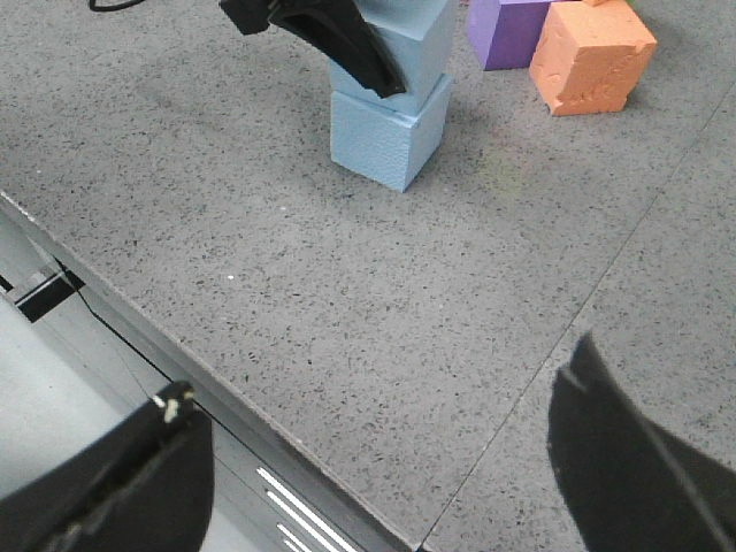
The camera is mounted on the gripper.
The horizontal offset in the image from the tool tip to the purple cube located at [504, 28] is 10.5 centimeters right.
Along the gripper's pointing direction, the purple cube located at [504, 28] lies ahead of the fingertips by 39.2 centimeters.
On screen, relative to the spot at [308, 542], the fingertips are higher.
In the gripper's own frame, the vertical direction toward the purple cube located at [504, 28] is up.
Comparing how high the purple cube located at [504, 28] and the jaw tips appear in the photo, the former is higher.
